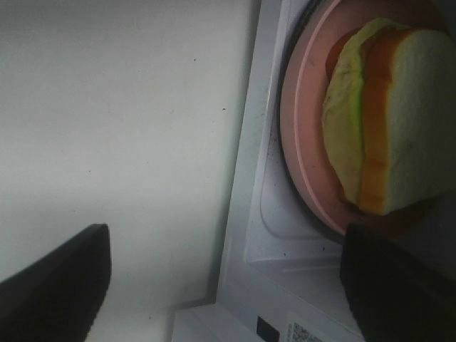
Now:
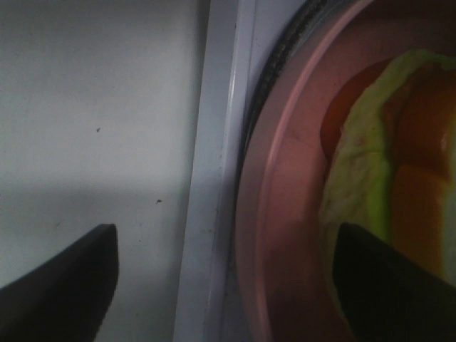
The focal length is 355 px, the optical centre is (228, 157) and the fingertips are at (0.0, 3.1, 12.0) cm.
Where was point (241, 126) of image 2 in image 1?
[282, 55]
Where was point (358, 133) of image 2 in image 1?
[346, 61]
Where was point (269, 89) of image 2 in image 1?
[299, 35]
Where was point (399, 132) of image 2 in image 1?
[369, 60]
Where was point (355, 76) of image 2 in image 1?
[347, 33]
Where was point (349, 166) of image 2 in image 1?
[341, 78]
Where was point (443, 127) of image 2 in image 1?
[391, 55]
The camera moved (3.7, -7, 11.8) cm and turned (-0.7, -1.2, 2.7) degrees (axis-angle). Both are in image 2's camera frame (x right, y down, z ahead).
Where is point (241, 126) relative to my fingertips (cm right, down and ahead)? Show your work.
In image 1: (282, 55)
Lens distortion: small
With the camera's turn undone = (282, 55) rotated by (0.7, 1.2, -2.7) degrees = (285, 47)
Shift in y = 47 − 126 = -79 px
Pixels from centre = 47 − 157 = -110 px
Depth = (focal length × move down − pixels from centre × move ahead) ÷ shift = (355 × (-7) − (-110) × 11.8) ÷ (-79) = (-2485 − (-1298)) ÷ (-79) = -1187 ÷ (-79) = 15.0 cm
Right of the camera = (x − centre x) × depth ÷ focal length = (241 − 228) × 15.0 ÷ 355 = 0.5 cm
Down from the camera = (y − centre y) × depth ÷ focal length = (126 − 157) × 15.0 ÷ 355 = -1.3 cm
From the fingertips = (right, down, depth) − fingertips = (0.5, -1.3, 15.0) − (0.0, 3.1, 12.0) = (0.5, -4.4, 3.0) cm
Between the fingers? no
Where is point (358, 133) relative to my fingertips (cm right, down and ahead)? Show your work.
In image 1: (346, 61)
Lens distortion: small
With the camera's turn undone = (346, 61) rotated by (0.7, 1.2, -2.7) degrees = (350, 50)
Shift in y = 50 − 133 = -83 px
Pixels from centre = 50 − 157 = -107 px
Depth = (focal length × move down − pixels from centre × move ahead) ÷ shift = (355 × (-7) − (-107) × 11.8) ÷ (-83) = (-2485 − (-1262.6)) ÷ (-83) = -1222.4 ÷ (-83) = 14.7 cm
Right of the camera = (x − centre x) × depth ÷ focal length = (358 − 228) × 14.7 ÷ 355 = 5.4 cm
Down from the camera = (y − centre y) × depth ÷ focal length = (133 − 157) × 14.7 ÷ 355 = -1.0 cm
From the fingertips = (right, down, depth) − fingertips = (5.4, -1.0, 14.7) − (0.0, 3.1, 12.0) = (5.4, -4.1, 2.7) cm
Between the fingers? no
